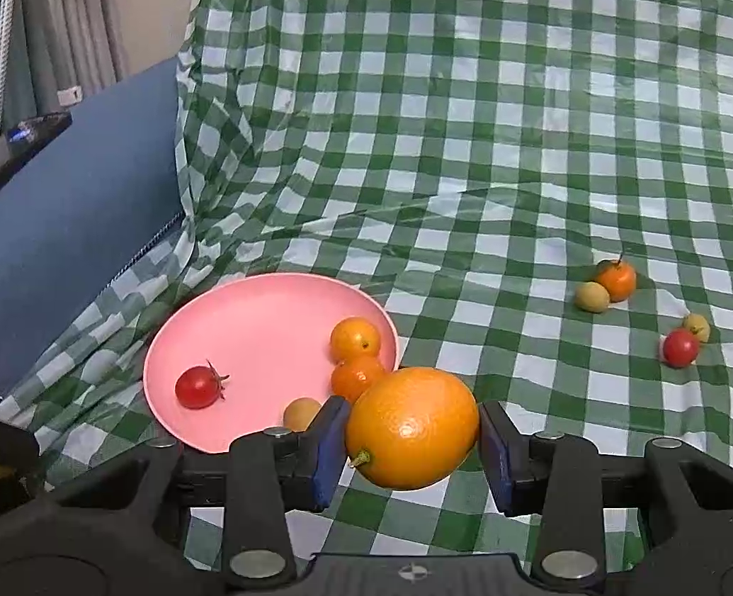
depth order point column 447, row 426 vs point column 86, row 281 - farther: Point column 86, row 281.
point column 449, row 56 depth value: 63.7 cm.
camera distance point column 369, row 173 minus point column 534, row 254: 12.2 cm.
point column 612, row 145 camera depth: 59.0 cm.
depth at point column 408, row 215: 56.6 cm.
